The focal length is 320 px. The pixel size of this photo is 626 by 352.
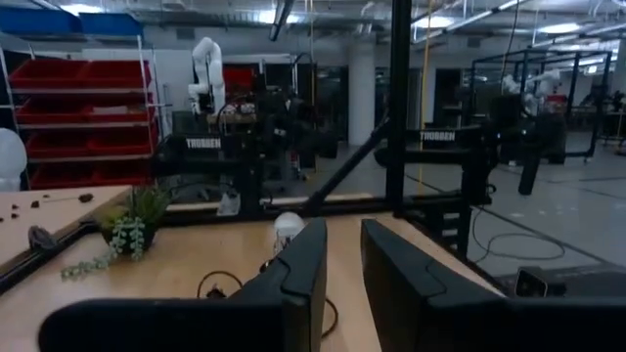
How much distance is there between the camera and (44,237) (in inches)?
22.87

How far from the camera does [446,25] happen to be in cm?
415.1

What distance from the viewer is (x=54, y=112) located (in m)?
2.820

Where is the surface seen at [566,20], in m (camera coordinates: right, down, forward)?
(3.067, -1.941, 3.833)

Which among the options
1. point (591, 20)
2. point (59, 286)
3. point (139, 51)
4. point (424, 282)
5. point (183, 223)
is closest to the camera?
point (424, 282)

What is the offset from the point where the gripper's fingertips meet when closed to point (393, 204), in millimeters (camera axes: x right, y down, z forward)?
(177, 44, 654)

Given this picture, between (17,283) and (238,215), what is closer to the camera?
(17,283)

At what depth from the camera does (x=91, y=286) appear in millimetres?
479

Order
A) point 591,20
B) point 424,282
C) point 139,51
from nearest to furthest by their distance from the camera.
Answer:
point 424,282, point 139,51, point 591,20

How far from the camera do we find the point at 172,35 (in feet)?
14.215

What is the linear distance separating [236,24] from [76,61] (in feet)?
7.071

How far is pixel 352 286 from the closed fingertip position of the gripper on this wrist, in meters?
0.375

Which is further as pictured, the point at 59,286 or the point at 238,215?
the point at 238,215

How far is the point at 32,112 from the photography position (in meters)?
2.755

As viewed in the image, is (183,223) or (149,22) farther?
(149,22)

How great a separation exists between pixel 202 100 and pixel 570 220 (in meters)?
3.012

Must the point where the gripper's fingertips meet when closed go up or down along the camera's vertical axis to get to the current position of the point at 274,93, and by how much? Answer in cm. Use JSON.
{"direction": "up", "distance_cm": 20.4}

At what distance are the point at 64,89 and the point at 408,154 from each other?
10.754ft

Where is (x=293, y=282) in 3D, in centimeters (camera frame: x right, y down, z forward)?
(-0.4, 2.1, 6.5)

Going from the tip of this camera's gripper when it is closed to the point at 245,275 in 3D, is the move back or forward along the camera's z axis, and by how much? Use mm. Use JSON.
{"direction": "forward", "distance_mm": 399}

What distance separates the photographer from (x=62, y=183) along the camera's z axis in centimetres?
282.4

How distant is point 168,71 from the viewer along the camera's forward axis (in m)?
3.626

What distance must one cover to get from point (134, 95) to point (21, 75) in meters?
0.883

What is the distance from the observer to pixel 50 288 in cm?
47.3

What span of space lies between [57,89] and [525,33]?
17.079 feet

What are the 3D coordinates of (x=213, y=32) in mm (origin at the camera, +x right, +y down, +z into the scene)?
(-1451, -2076, 4477)

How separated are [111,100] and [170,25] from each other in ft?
6.341
